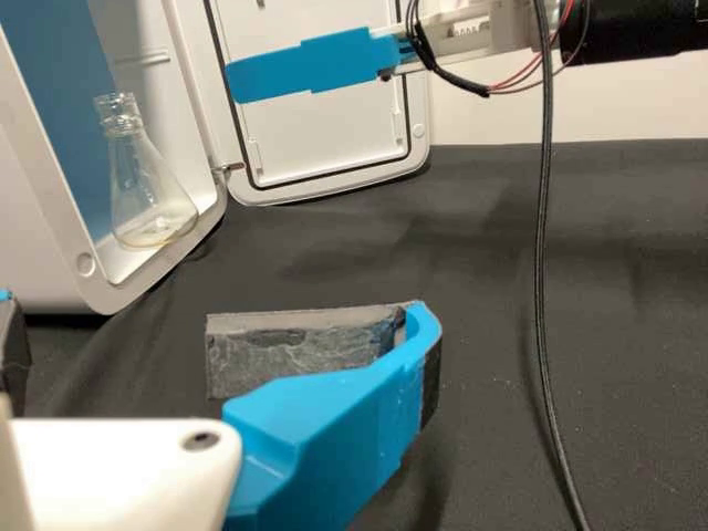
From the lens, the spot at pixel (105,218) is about 20.6 inches away.
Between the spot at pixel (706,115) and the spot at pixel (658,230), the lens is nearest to the spot at pixel (658,230).
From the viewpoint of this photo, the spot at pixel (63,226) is 14.4 inches away.
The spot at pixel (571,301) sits 14.1 inches from the camera.
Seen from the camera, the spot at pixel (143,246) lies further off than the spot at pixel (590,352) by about 6.5 inches.
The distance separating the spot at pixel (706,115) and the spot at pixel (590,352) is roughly 18.6 inches.
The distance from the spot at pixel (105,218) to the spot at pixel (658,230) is 20.9 inches.
